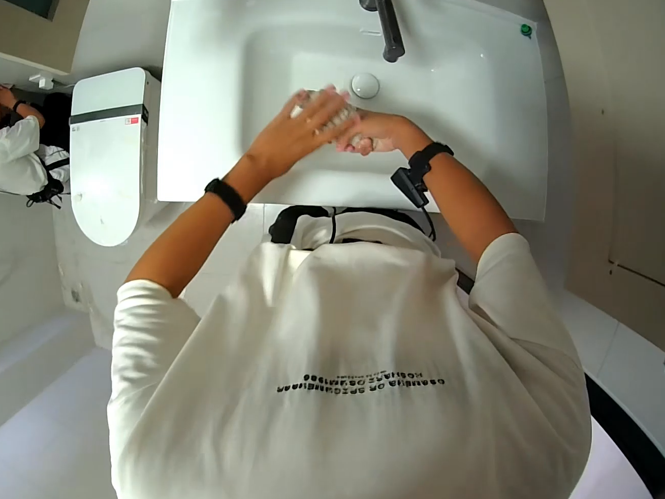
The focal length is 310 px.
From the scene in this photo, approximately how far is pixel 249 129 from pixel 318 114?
22.0cm

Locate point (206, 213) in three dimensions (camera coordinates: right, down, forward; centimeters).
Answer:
(-16.3, -4.6, 38.2)

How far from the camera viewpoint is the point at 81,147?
2.893 ft

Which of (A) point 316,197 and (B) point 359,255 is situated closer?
(B) point 359,255

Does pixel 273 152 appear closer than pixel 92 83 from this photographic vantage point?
Yes

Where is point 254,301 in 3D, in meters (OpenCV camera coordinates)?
(-0.094, 0.064, 0.370)

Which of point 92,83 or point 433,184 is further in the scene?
point 92,83

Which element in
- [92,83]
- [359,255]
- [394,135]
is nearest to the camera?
[359,255]

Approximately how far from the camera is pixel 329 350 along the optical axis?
0.935 ft

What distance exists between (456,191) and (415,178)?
8.0cm

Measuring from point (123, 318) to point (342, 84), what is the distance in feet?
2.145

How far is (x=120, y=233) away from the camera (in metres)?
1.009

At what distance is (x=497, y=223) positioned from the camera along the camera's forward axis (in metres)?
0.363

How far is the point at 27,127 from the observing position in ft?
2.312

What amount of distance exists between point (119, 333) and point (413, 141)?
0.473 metres

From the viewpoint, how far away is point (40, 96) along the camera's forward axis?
877mm

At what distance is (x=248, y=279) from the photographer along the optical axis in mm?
390

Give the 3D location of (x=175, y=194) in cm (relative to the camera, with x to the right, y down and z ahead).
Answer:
(-32.1, -11.2, 57.9)

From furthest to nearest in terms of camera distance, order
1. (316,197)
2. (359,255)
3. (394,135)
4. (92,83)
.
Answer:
(92,83), (316,197), (394,135), (359,255)

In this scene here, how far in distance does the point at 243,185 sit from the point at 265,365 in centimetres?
24.7

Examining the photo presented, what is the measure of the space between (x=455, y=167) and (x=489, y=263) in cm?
14.6

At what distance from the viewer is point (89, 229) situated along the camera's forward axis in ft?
3.245

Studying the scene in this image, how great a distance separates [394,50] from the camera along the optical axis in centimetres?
42.3
